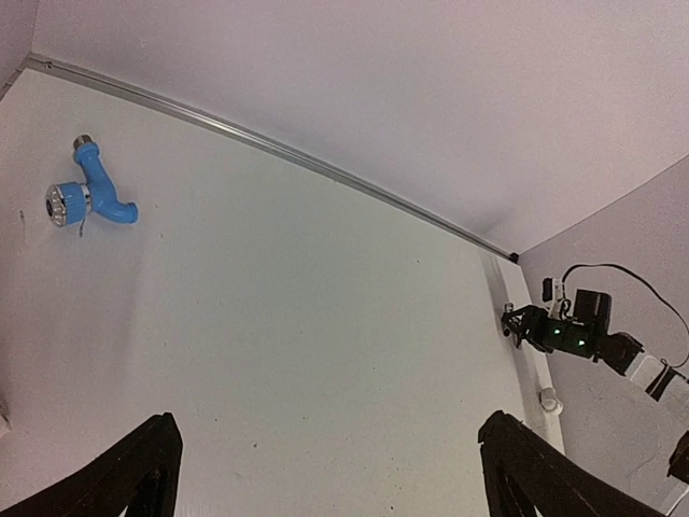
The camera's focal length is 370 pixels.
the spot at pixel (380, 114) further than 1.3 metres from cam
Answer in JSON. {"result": false}
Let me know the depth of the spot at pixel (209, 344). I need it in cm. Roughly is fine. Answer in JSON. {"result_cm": 32}
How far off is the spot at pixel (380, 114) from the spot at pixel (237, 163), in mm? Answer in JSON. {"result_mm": 221}
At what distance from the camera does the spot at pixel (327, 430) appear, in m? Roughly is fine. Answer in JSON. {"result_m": 0.36}
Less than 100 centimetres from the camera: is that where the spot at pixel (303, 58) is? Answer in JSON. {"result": true}
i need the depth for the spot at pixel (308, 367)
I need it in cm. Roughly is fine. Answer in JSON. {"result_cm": 38}
